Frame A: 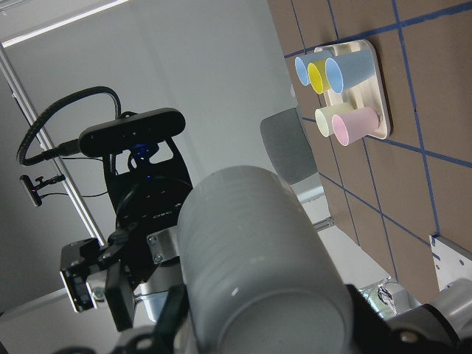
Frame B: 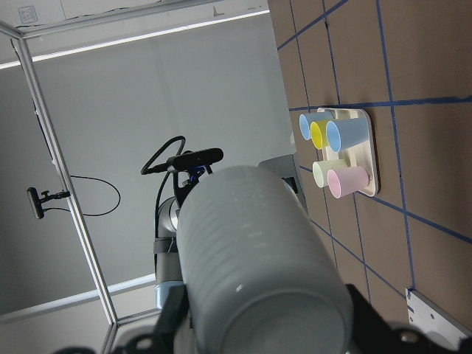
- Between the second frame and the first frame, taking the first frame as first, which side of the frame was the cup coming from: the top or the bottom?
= the top
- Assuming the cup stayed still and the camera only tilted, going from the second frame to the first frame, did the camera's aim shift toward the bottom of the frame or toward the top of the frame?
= toward the bottom of the frame
